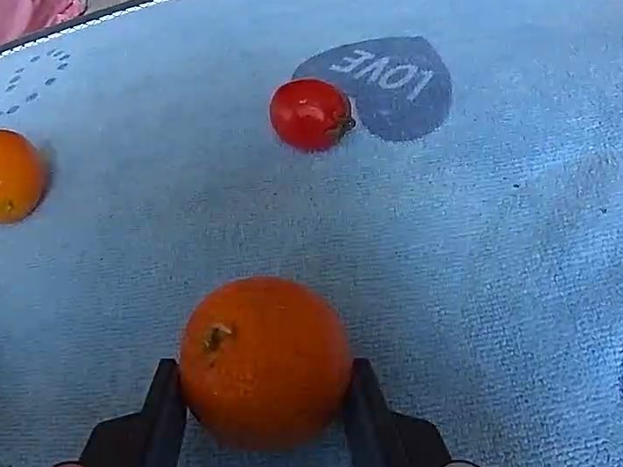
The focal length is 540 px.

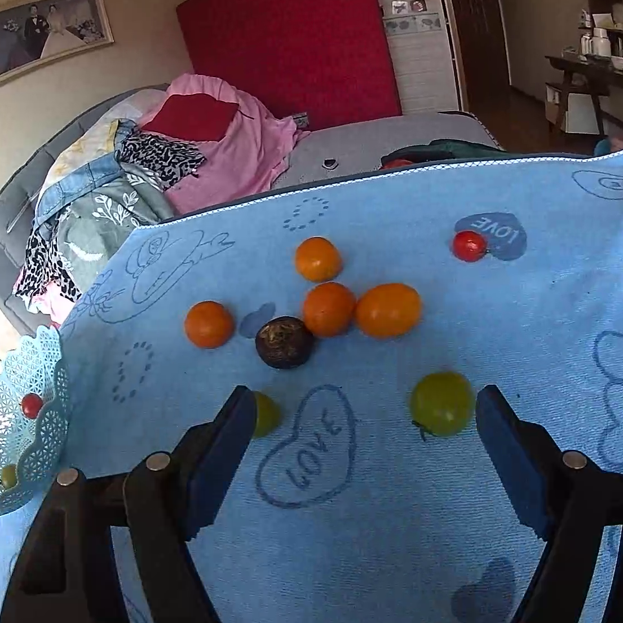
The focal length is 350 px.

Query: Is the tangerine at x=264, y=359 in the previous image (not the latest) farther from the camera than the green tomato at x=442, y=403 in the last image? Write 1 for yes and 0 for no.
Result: 0
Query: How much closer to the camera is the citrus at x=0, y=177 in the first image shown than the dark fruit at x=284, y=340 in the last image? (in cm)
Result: 3.9 cm
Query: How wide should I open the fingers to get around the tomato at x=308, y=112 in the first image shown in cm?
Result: about 2.8 cm
